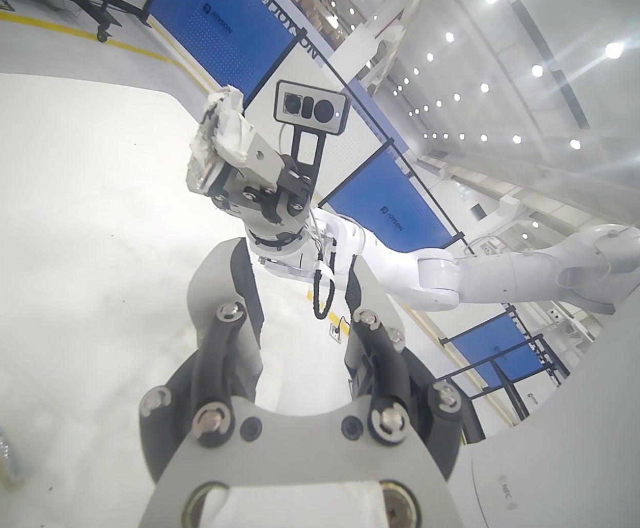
Query: What's the distance to the spot at (458, 89) from the camera position?
Result: 5.52 m.
Query: how far between the spot at (458, 89) and the spot at (385, 164)
Result: 4.64 m.
Query: Estimate how far from the lens the spot at (420, 101) is.
Result: 6.51 m.
Query: Work out how far the spot at (353, 173) is from the camera's viewpoint.
Result: 2.95 m.
Query: Next: the spot at (298, 335) or the spot at (385, 164), which is closer to the camera?
Result: The spot at (298, 335).
Query: If I'm looking through this camera, how far away is the spot at (554, 94)?
Result: 3.74 m.
Query: What depth does the camera see the spot at (536, 380) at?
Result: 3.85 m.
